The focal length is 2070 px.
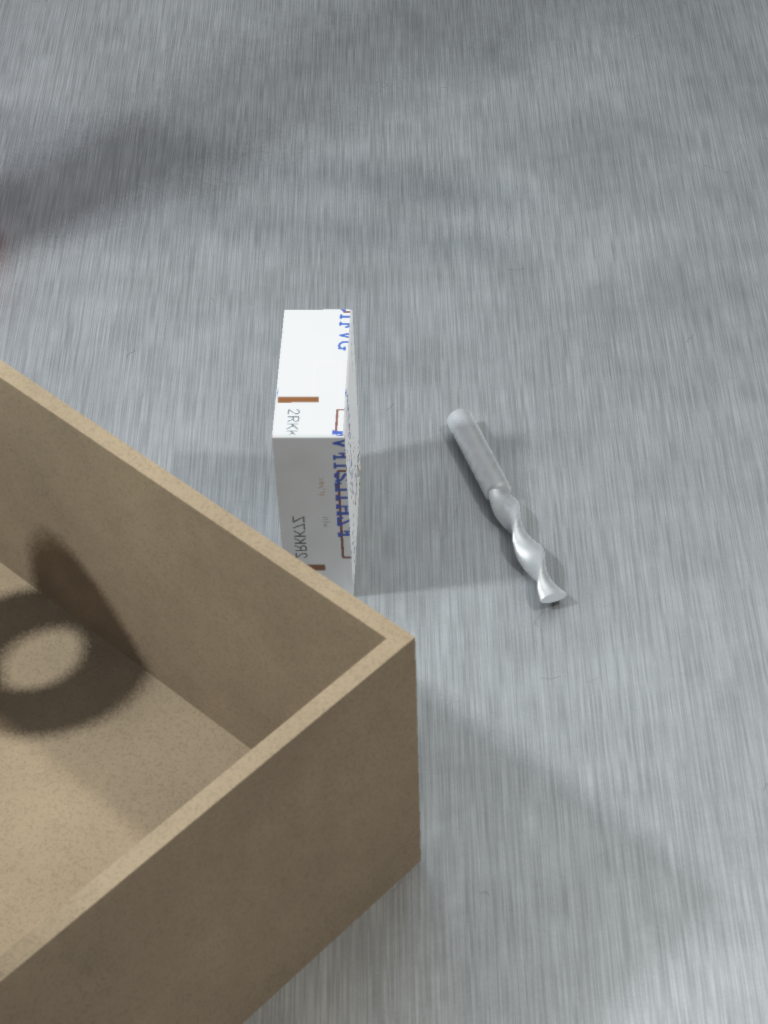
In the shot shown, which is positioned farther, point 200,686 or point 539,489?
point 539,489

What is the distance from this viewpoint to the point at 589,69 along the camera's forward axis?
110.4 centimetres

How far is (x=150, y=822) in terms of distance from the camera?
755 millimetres

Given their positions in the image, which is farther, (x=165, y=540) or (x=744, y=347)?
(x=744, y=347)

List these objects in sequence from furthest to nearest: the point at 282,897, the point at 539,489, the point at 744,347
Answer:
1. the point at 744,347
2. the point at 539,489
3. the point at 282,897

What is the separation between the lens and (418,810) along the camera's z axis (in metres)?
0.722

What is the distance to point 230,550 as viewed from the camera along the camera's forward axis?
70.1 cm

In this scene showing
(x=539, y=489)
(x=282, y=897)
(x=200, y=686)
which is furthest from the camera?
(x=539, y=489)

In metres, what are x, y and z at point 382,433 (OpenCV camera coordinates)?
(-0.001, -0.034, 0.905)

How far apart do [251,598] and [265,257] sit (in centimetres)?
32.4

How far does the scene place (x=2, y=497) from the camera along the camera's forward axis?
813mm

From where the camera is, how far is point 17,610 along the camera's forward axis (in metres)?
0.832

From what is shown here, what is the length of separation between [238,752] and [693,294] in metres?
0.335

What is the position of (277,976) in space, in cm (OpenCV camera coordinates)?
(-3.6, 15.7, 70.1)

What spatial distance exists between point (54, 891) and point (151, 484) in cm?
15.0

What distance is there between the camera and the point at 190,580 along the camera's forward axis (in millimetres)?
736

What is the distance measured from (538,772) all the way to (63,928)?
23.8cm

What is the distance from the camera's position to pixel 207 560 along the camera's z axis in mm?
718

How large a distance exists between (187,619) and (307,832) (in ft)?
0.389

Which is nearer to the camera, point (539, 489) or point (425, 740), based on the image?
point (425, 740)

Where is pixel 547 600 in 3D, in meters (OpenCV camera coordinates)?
(0.065, 0.035, 0.825)

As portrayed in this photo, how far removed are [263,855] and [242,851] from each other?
0.013 m

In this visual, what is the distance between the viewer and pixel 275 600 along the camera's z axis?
69.8cm
